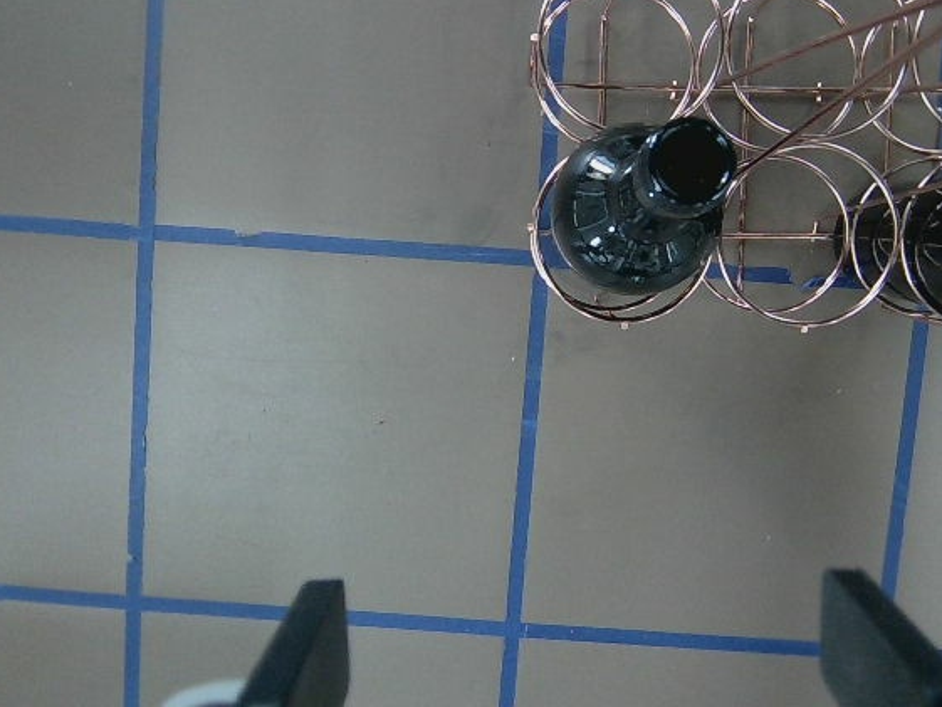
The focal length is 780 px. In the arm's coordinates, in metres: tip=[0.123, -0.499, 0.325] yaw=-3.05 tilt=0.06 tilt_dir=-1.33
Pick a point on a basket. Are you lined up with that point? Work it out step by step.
Basket: pixel (786, 121)
Spot straight below the gripper: (546, 379)
Offset right in the image ≈ 0.149 m
Offset up in the image ≈ 0.156 m
Image right, in the arm's axes = (cos(yaw), sin(yaw)) = (cos(-3.05), sin(-3.05)) = (-0.996, -0.091)
Image up, in the arm's axes = (-sin(yaw), cos(yaw)) = (0.091, -0.996)
Move = offset right × image right + offset up × image up = 0.149 × (-0.996, -0.091) + 0.156 × (0.091, -0.996) = (-0.134, -0.169) m
New position = tip + move = (0.123, -0.499) + (-0.134, -0.169) = (-0.011, -0.668) m
Distance to move = √((-0.134)² + (-0.169)²) = 0.216 m
Lined up (within 0.02 m)? 0.216 ≥ 0.02, so no
